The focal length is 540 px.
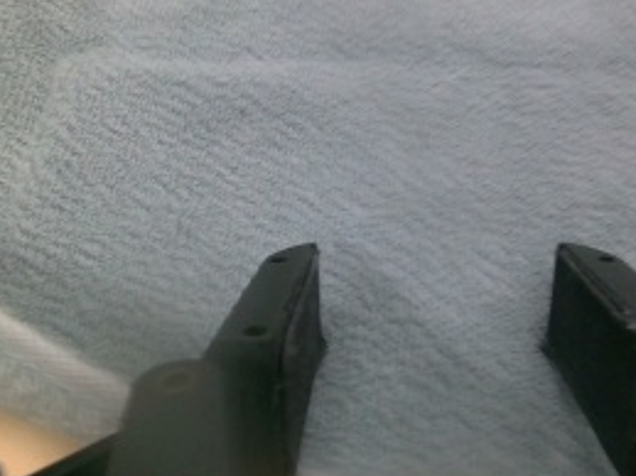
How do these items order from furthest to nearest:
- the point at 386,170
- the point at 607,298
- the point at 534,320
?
the point at 386,170 > the point at 534,320 > the point at 607,298

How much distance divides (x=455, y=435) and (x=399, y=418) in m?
0.011

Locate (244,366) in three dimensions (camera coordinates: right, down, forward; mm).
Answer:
(-9, 17, 71)

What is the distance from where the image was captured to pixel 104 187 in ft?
0.468

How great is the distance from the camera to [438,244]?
0.119 m

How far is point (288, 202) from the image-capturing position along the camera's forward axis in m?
0.136

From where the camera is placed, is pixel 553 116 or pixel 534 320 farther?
pixel 553 116

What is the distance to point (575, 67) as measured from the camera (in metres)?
0.143

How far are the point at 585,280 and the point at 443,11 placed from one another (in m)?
0.108

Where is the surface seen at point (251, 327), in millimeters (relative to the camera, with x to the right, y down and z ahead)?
(-9, 13, 76)

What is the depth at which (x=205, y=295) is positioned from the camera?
0.409 ft

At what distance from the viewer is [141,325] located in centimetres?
12.2

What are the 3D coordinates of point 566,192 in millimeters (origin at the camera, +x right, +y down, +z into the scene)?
(60, -11, 123)

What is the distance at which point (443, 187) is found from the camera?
0.424 ft

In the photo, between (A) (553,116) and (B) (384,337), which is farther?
(A) (553,116)

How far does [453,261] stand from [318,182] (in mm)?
42

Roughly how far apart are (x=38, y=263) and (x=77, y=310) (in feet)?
0.052

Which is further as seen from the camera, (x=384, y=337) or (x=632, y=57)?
(x=632, y=57)

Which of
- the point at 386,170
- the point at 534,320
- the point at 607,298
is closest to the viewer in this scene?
the point at 607,298

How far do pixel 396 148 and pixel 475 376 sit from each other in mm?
65

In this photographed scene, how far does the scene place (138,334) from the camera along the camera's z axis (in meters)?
0.121

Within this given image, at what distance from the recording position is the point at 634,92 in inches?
5.37
